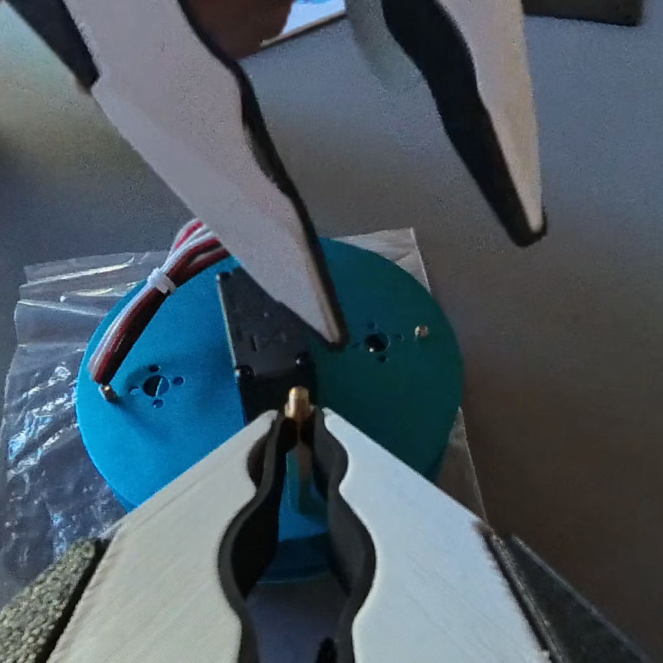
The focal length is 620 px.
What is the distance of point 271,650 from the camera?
17.6cm

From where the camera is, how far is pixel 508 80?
131 millimetres

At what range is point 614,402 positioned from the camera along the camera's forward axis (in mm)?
240

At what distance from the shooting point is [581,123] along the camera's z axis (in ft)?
1.167

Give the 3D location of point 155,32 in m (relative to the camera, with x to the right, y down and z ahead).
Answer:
(-0.031, -0.050, 0.123)

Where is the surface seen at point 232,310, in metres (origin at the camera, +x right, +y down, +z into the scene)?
(-0.027, -0.004, 0.169)

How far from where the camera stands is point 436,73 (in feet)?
0.455

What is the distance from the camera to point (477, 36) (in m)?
0.129

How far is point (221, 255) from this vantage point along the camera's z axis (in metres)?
0.201

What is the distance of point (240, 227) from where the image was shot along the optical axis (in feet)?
0.413

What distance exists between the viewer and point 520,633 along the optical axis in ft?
0.238
